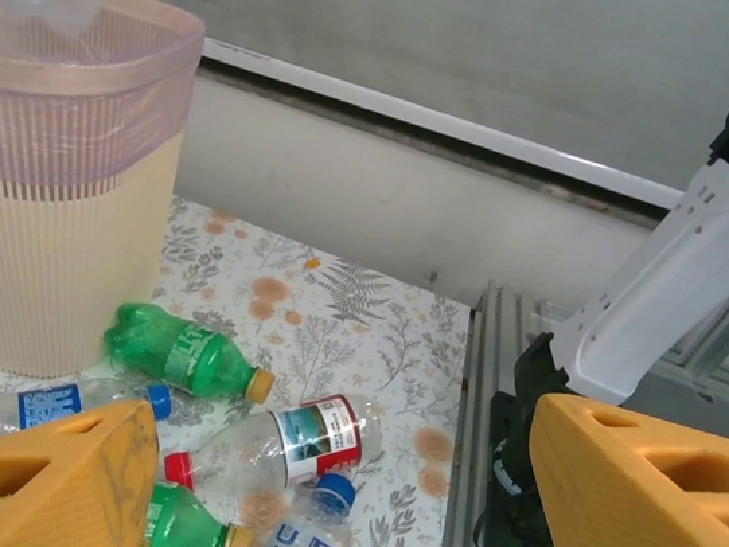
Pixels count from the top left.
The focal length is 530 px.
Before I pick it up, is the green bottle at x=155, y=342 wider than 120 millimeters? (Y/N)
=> N
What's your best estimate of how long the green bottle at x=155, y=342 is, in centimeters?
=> Somewhere around 15.6 centimeters.
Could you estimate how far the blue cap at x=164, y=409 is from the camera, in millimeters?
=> 447 millimeters from the camera.
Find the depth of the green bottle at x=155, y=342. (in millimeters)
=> Estimated at 484 millimeters.
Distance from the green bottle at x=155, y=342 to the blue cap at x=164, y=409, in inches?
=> My estimate is 2.5 inches.
